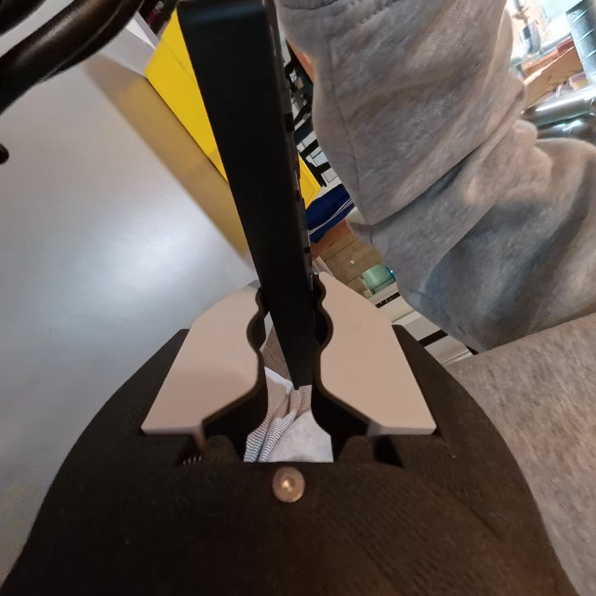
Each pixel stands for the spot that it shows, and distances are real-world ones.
[INFO] measured distance pixel 417,317 to pixel 278,288: 361.9 centimeters
[INFO] viewer distance to pixel 125,468: 5.5 centimeters
[INFO] distance camera to pixel 374,99: 15.7 centimeters
[INFO] estimated depth of pixel 417,317: 340.2 centimeters
[INFO] depth of pixel 145,407: 6.7 centimeters
[INFO] pixel 132,71 z-depth: 35.0 centimeters
[INFO] pixel 522,387 z distance from camera: 22.3 centimeters
